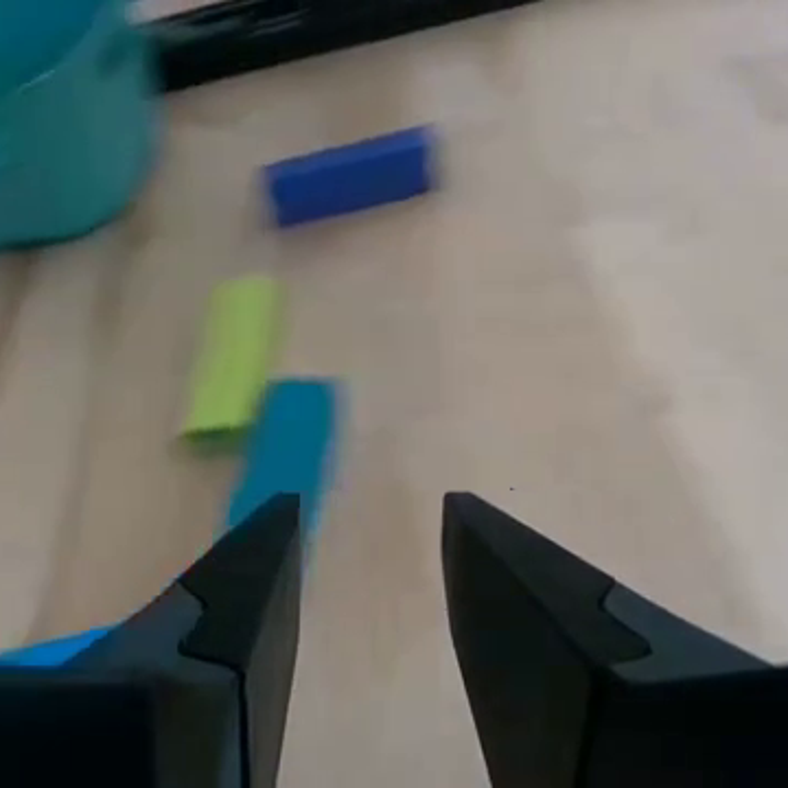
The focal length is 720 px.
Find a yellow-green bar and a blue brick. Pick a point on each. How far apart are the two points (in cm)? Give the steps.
Yellow-green bar: pixel (228, 368), depth ≈ 24.8 cm
Blue brick: pixel (346, 178), depth ≈ 30.5 cm
Difference across the image ≈ 9.5 cm
Depth difference = 30.5 - 24.8 = 5.7 cm
Straight-line distance = √(difference across the image² + depth difference²) = √(9.5² + 5.7²) = 11.1 cm
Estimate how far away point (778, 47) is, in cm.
32.3
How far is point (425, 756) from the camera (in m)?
0.166
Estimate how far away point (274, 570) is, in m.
0.078
